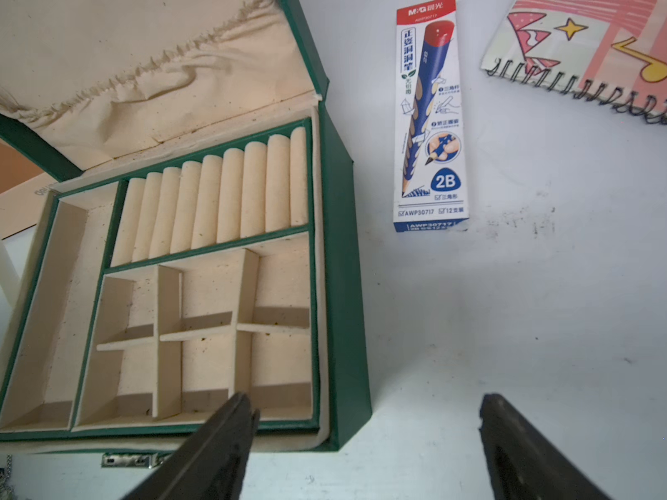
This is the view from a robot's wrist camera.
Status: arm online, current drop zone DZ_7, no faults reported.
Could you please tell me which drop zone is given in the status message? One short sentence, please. The current drop zone is DZ_7.
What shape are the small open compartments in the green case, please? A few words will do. Roughly rectangular
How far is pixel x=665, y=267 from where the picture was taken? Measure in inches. 5.3 inches
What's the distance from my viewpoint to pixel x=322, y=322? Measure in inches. 5.2 inches
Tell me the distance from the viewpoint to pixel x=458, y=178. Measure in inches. 6.9 inches
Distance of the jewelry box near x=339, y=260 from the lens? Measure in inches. 6.2 inches
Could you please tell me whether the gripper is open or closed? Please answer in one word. Open
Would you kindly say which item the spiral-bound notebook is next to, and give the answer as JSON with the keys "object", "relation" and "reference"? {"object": "spiral-bound notebook", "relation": "next to", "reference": "pencil box"}
